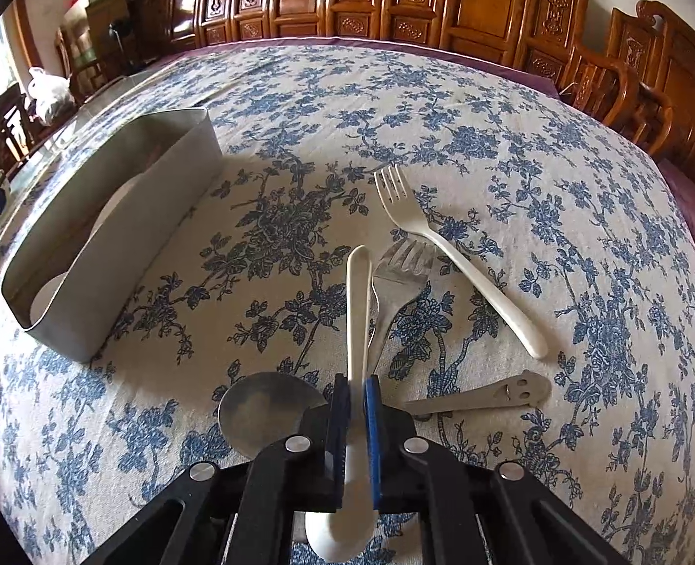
**Question:** Which one is more in the foreground, the spot at pixel (532, 427) or the spot at pixel (372, 228)?
**Answer:** spot at pixel (532, 427)

**Question:** Which one is deeper in the image, the spot at pixel (396, 438) or the white spoon located at (357, 312)?
**Answer:** white spoon located at (357, 312)

**Question:** Give me the range from the camera to the spot at pixel (268, 157). I need it in cm. Just the number.
**Answer:** 23.9

**Question:** Which is the closer of the two, the spot at pixel (187, 104) or the spot at pixel (135, 311)?
**Answer:** spot at pixel (135, 311)

